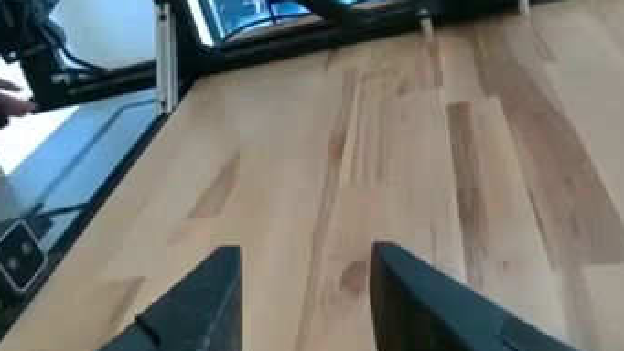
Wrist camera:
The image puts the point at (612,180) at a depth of 15.6 inches.
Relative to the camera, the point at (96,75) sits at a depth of 34.5 inches.
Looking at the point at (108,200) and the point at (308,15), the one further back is the point at (308,15).
